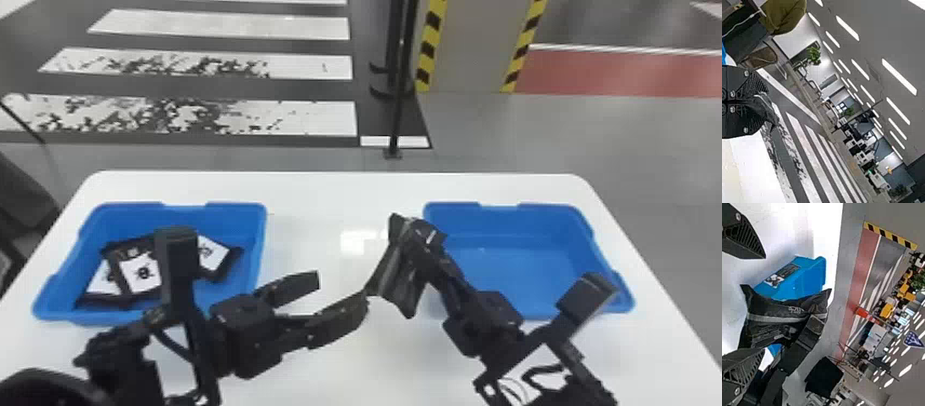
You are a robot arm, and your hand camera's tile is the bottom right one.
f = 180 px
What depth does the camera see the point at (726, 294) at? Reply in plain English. Relative to the camera, the point at (726, 294) sits at a depth of 15.0in.
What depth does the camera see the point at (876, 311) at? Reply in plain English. Relative to the camera, the point at (876, 311) sits at a depth of 313.7in.
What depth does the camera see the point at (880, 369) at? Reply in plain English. Relative to the camera, the point at (880, 369) sits at a depth of 287.4in.
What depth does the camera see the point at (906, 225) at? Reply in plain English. Relative to the camera, the point at (906, 225) sits at a depth of 87.1in.
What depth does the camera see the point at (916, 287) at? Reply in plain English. Relative to the camera, the point at (916, 287) sits at a depth of 366.1in.
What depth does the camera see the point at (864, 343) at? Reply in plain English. Relative to the camera, the point at (864, 343) sits at a depth of 309.6in.
